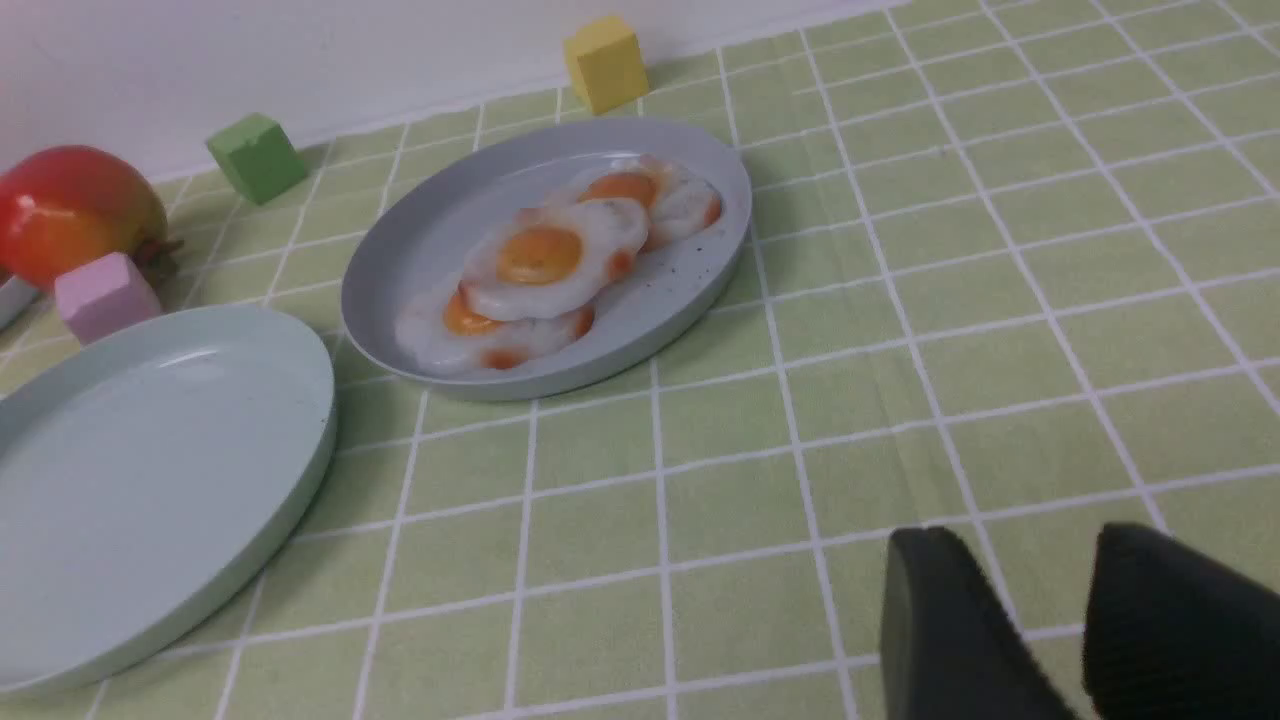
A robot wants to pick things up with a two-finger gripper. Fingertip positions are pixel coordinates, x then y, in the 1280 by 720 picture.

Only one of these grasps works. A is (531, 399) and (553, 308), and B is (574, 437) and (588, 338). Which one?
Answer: B

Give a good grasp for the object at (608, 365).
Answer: [[590, 351], [612, 407]]

